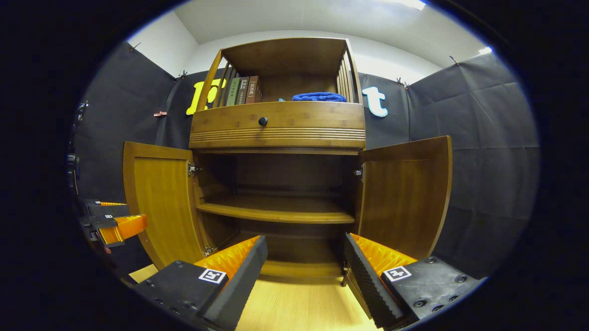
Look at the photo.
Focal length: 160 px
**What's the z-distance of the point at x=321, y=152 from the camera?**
42.2 centimetres.

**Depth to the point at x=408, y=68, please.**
99.4 centimetres.

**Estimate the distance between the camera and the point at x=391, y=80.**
98.7 centimetres.

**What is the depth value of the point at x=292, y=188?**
79.4 centimetres.

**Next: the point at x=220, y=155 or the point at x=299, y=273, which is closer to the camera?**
The point at x=299, y=273.

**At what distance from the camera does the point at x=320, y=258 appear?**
58.5 centimetres.

